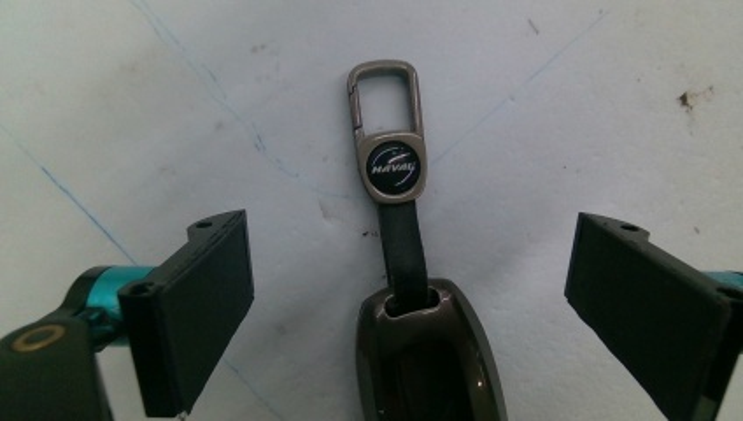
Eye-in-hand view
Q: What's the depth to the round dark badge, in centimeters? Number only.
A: 11.2
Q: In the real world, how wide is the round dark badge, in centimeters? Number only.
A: 1.6
